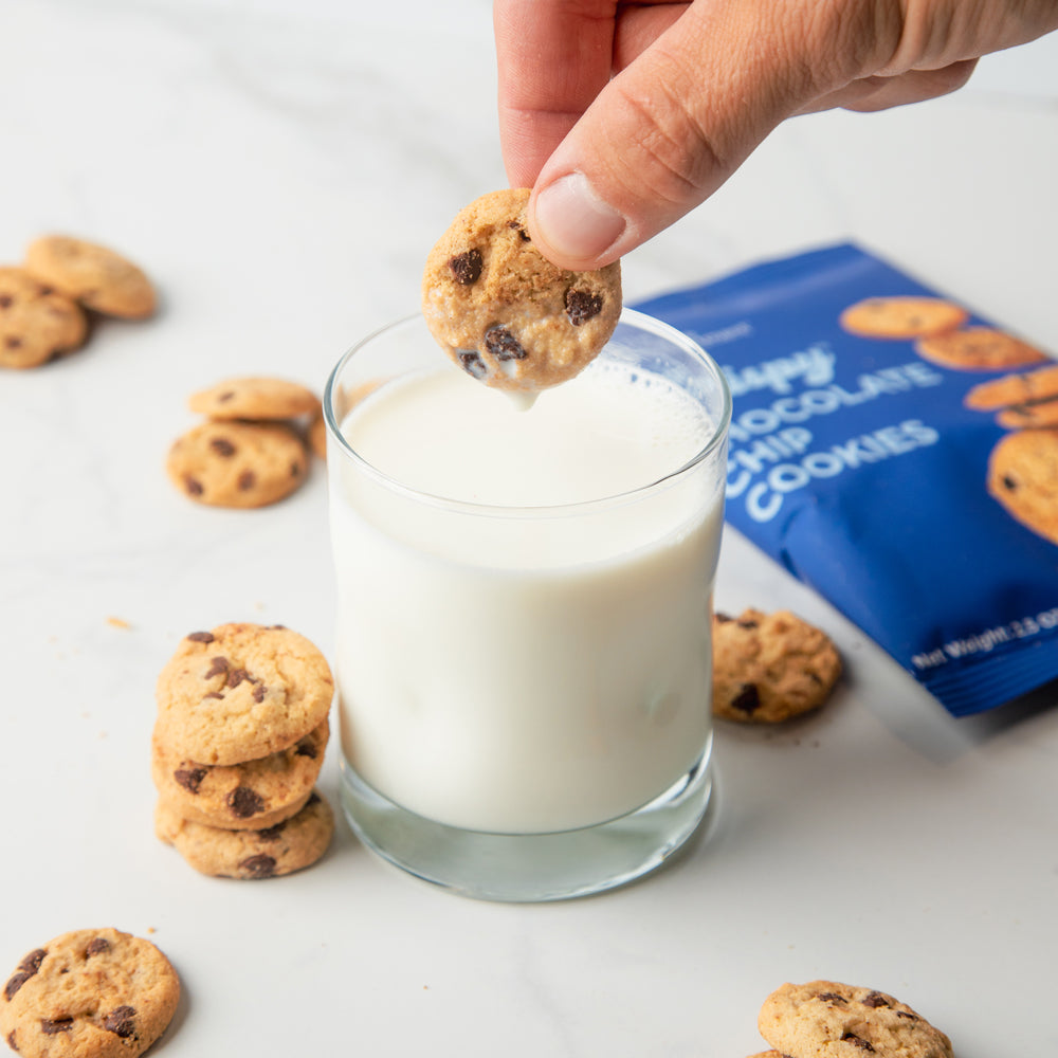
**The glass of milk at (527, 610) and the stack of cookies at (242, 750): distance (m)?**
roughly 0.063m

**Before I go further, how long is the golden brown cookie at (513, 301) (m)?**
I'd guess 0.035m.

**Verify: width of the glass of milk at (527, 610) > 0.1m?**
No

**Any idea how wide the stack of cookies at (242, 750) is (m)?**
Around 0.034m, I'd say.

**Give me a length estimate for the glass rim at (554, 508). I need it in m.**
Probably 0.073m.

